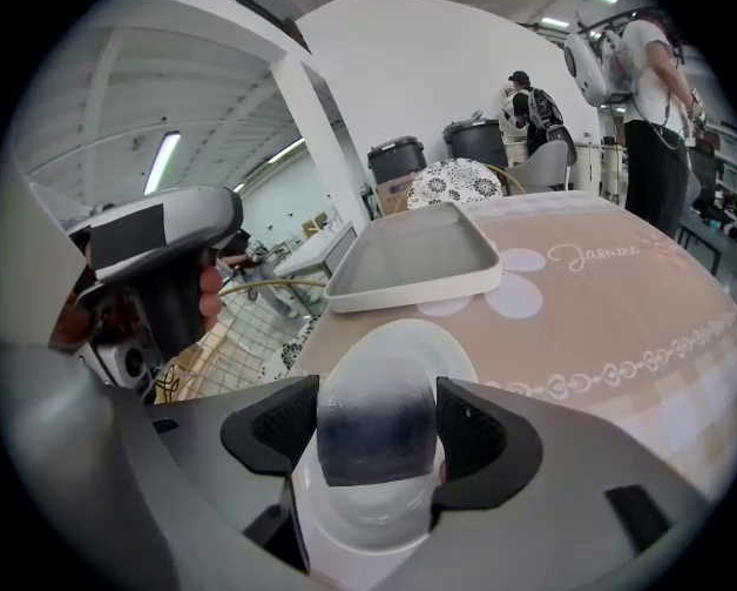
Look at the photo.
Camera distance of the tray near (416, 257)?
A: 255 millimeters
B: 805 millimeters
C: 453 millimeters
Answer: A
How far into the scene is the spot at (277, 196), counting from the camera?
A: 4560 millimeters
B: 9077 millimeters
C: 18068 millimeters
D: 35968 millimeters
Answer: A
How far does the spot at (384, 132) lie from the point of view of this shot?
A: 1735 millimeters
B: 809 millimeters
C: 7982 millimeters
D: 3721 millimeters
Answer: A
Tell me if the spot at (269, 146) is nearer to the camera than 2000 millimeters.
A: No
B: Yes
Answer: A
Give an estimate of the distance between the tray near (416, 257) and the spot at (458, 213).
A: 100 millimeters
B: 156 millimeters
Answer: B
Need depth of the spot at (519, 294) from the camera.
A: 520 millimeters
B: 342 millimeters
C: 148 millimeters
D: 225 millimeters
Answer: C
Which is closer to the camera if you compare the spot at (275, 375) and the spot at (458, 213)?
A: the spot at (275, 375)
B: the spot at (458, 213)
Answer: B
